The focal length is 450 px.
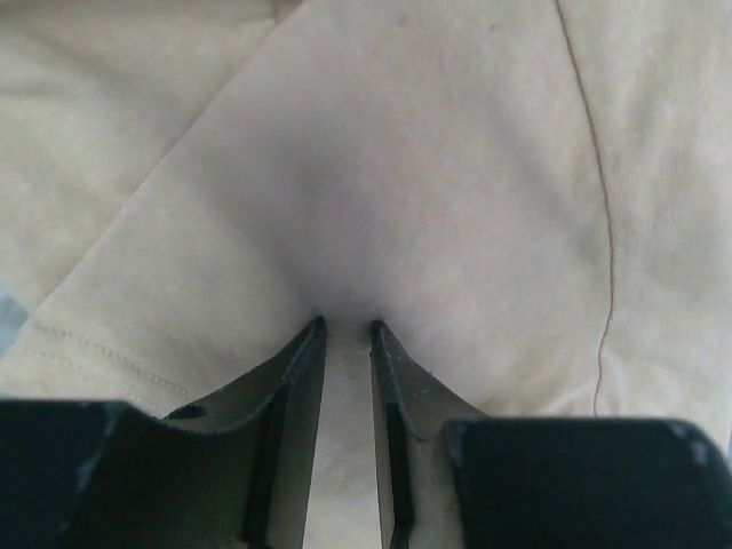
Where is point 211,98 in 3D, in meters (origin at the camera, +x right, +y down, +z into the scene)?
(-0.040, -0.047, 0.116)

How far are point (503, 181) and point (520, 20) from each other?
1.82 inches

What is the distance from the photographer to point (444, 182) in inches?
5.55

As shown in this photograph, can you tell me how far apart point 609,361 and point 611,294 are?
33mm

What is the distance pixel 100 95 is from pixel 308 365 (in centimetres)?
8.6

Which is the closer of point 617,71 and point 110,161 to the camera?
point 110,161

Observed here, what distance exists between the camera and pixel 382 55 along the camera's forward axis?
121 mm

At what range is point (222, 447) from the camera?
62 millimetres

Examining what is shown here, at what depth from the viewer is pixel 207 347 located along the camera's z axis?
0.140 m

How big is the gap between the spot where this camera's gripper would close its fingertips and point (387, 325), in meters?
0.014

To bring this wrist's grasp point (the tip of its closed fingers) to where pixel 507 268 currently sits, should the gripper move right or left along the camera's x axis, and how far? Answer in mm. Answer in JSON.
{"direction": "right", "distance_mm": 57}

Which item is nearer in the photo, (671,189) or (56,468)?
(56,468)

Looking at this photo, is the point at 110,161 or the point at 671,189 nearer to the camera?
the point at 110,161

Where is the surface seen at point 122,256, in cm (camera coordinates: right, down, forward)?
(-6.9, -0.6, 12.7)

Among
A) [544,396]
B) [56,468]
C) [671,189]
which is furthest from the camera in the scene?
[544,396]

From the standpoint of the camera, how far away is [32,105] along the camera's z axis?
4.20 inches

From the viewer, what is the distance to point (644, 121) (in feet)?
0.491

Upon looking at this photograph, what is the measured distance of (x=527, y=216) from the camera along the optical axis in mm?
153

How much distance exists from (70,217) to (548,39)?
0.145 metres

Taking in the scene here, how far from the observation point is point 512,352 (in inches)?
6.83

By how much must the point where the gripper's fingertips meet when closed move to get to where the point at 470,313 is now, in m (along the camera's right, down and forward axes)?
(0.044, -0.005, 0.012)

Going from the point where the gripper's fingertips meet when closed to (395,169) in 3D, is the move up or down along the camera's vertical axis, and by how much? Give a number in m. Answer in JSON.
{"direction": "up", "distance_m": 0.050}

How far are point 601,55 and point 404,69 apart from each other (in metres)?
0.064

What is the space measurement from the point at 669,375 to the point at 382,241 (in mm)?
154

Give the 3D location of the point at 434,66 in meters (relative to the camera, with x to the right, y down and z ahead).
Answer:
(0.020, -0.060, 0.126)

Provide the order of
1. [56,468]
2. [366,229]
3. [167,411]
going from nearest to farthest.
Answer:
[56,468], [167,411], [366,229]

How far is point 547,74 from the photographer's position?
136 millimetres
